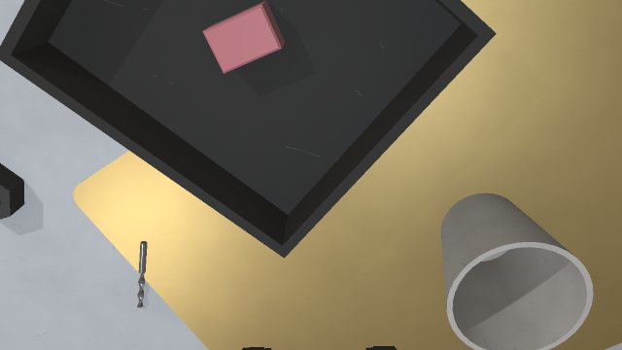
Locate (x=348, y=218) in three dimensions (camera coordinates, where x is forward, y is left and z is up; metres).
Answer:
(0.340, -0.025, -0.028)

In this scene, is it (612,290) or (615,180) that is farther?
(612,290)

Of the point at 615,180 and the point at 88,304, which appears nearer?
the point at 615,180

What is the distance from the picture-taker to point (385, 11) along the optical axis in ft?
0.93

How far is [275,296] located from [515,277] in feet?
0.53

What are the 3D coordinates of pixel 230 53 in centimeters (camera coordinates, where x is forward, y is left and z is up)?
(27.5, 4.2, 6.4)

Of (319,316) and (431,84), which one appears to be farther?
(319,316)

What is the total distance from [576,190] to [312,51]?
18.6 cm

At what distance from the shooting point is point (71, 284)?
1.219 feet

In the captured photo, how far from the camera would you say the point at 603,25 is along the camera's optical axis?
28.4cm

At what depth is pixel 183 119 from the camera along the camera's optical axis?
1.027ft

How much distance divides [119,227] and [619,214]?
0.33 metres

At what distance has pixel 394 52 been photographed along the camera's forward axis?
11.47 inches

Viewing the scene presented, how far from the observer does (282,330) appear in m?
0.38

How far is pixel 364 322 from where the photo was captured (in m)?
0.37

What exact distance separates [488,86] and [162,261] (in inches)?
9.49

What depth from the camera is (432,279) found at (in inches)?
14.02

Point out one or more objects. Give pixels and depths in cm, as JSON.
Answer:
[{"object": "cup", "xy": [511, 280], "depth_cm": 32.2}, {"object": "block", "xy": [244, 37], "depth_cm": 27.1}, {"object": "tray", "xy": [256, 114], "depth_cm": 31.0}]
